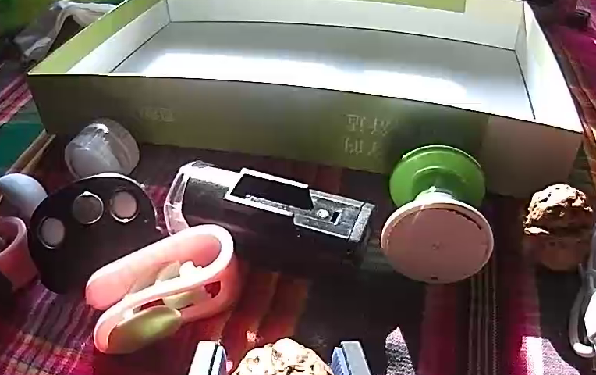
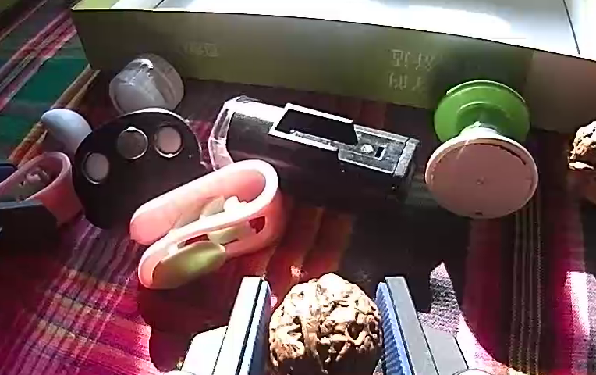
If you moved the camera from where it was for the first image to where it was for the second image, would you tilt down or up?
Down.
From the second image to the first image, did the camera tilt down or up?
Up.
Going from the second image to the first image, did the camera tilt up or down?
Up.
